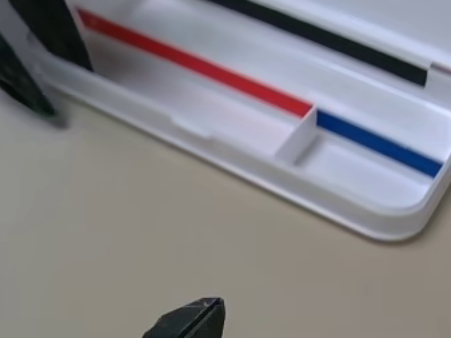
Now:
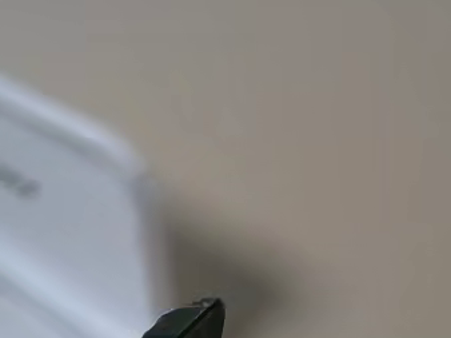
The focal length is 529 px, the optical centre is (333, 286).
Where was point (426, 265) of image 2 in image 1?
out of view
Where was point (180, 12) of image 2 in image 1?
out of view
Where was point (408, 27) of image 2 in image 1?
out of view
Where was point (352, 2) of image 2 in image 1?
out of view
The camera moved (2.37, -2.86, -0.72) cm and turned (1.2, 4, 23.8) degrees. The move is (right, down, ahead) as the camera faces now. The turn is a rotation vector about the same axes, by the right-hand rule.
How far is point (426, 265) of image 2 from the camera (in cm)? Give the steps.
Match in image 1: out of view, so can't triangulate
Depth: about 21.9 cm
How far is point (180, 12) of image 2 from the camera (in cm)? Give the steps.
Match in image 1: out of view, so can't triangulate
Depth: about 33.3 cm
